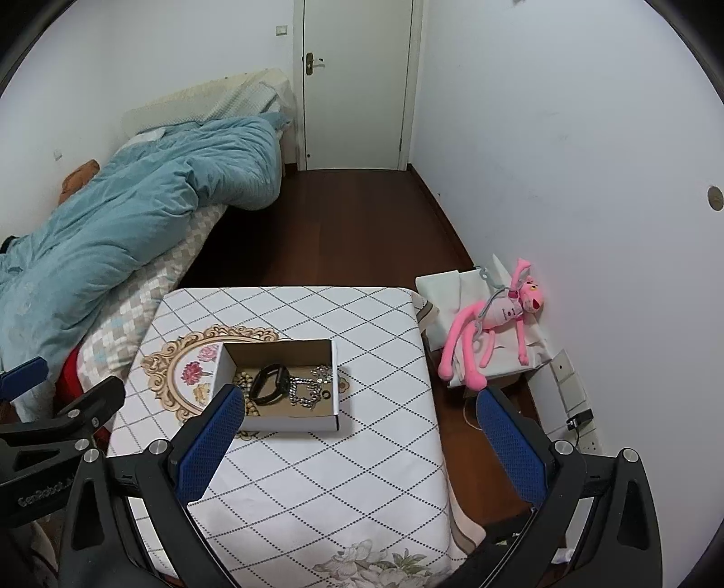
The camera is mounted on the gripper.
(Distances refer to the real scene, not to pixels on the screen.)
Q: How far does point 298,483 sit from point 490,393? Answer in a sentence.
A: Measured in 3D, the distance from point 490,393 to point 298,483 is 339 mm.
Q: So is point 298,483 further from the camera than 200 mm, would you say? Return a boolean.
A: true
Q: Which object has the greater depth, point 368,125 or point 502,405? Answer in a sentence.
A: Seen from the camera, of point 368,125 and point 502,405 the further one is point 368,125.
Q: Which is at less depth: point 490,393 or point 297,368? Answer in a sentence.
A: Between point 490,393 and point 297,368, the lens is nearest to point 490,393.
Q: Give me the range from the camera to point 337,69. Answer in a sentence.
A: Relative to the camera, point 337,69 sits at a depth of 1504 mm.
Q: Guess how far point 177,307 is from the lens. Tell me briefly.
A: By my estimate, point 177,307 is 527 mm from the camera.
Q: Point 502,405 to point 368,125, how far? Tell me briefly.
A: Between point 502,405 and point 368,125, the distance is 2333 mm.
Q: Work out how far point 337,69 is from point 297,368. Tell me briefly.
A: The distance from point 337,69 to point 297,368 is 2146 mm.
